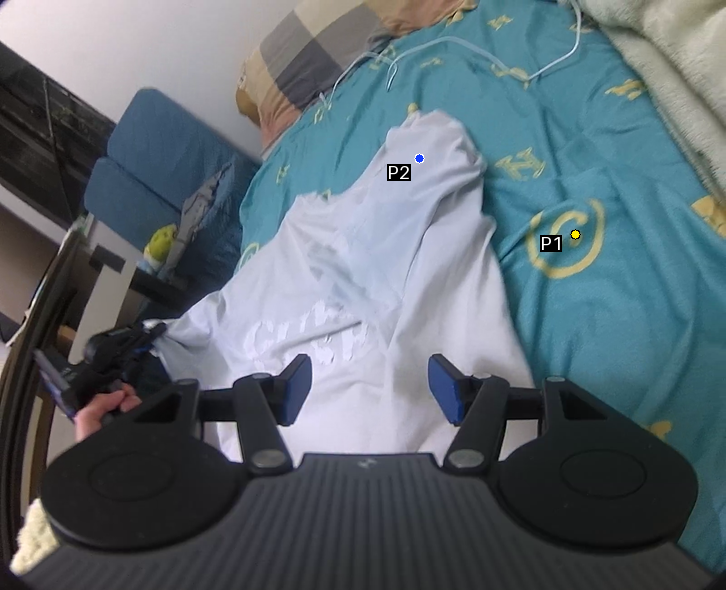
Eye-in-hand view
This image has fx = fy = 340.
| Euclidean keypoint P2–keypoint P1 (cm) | 15.4 |
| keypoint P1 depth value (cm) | 20.8 |
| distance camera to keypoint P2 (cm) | 29.2 |
